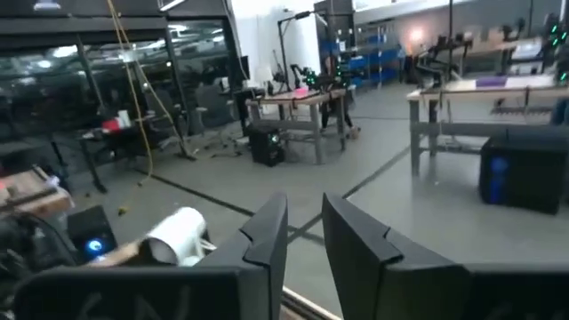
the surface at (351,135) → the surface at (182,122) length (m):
2.78
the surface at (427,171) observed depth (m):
3.09
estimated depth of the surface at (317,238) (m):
2.29
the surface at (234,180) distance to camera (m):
3.64
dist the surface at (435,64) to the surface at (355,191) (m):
1.66
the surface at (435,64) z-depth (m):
3.13
